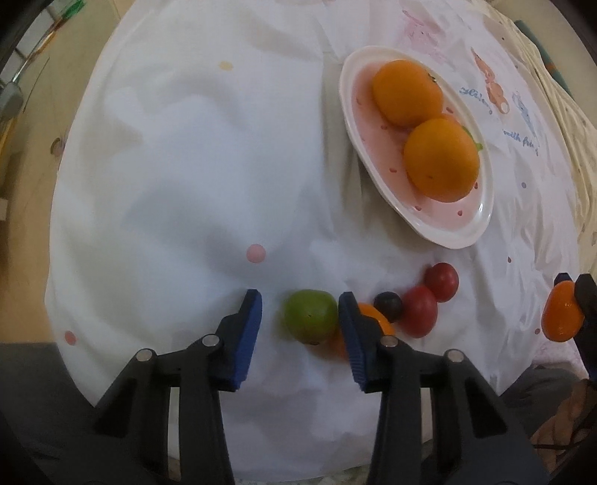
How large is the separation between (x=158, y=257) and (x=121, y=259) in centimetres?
2.1

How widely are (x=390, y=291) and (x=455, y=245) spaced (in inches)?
2.46

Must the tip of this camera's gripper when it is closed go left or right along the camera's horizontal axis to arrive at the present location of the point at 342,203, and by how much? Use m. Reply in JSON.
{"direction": "right", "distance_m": 0.027}

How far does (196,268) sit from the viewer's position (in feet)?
0.350

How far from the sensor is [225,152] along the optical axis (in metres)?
0.118

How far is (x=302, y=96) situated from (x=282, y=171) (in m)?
0.059

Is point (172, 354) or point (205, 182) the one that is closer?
point (172, 354)

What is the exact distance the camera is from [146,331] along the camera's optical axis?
0.091m

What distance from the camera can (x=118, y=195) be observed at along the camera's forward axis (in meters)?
0.091

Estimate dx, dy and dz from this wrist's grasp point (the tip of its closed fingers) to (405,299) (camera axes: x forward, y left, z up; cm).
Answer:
(2.1, -7.7, -0.9)

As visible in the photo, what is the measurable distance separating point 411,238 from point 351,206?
57mm

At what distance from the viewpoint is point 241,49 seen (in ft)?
0.395

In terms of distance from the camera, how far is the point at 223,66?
0.116 metres

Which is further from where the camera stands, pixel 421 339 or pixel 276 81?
pixel 421 339

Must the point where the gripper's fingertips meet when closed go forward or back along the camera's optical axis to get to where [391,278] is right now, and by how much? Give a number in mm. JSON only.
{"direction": "forward", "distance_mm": 25}

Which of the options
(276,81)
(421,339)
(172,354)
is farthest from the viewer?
(421,339)

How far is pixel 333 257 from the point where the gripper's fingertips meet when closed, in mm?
33

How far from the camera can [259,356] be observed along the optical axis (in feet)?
0.382

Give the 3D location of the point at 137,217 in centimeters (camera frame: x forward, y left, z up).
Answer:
(9.4, 8.1, 1.1)

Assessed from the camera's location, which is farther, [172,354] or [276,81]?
[276,81]

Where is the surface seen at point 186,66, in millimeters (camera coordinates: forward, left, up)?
(107, 75, 115)

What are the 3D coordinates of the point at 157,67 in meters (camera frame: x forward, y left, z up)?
(0.101, 0.097, 0.118)

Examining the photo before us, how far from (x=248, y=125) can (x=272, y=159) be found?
0.027 m

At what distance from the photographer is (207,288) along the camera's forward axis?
0.356ft

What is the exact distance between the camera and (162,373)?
0.199 feet

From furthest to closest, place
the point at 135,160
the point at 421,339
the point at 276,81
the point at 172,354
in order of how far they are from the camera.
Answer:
the point at 421,339 > the point at 276,81 > the point at 135,160 > the point at 172,354

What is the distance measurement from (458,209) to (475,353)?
0.490 feet
